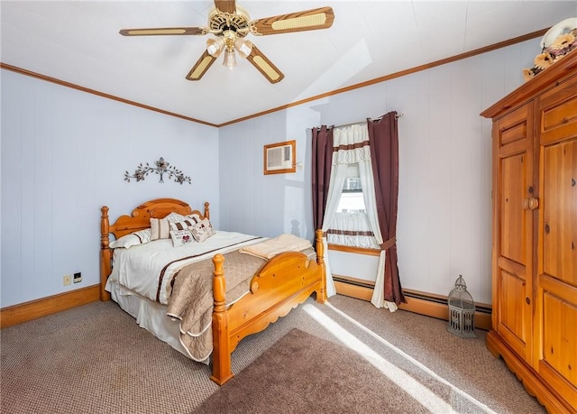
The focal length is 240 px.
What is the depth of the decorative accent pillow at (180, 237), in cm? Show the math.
Endpoints: (170, 238), (193, 238)
Actual size ≈ 27.7 cm
Size in the image = 193 − 170 = 23 px
Distance from the camera = focal length × actual size / size in the image = 240 × 27.7 / 23 = 289.0 cm
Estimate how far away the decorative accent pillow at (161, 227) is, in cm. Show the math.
Endpoints: (156, 218), (156, 240)
Actual size ≈ 28.7 cm
Size in the image = 240 − 218 = 22 px
Distance from the camera = focal length × actual size / size in the image = 240 × 28.7 / 22 = 313.1 cm
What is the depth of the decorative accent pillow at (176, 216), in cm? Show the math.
Endpoints: (163, 217), (185, 217)
Actual size ≈ 30.8 cm
Size in the image = 185 − 163 = 22 px
Distance from the camera = focal length × actual size / size in the image = 240 × 30.8 / 22 = 336.0 cm
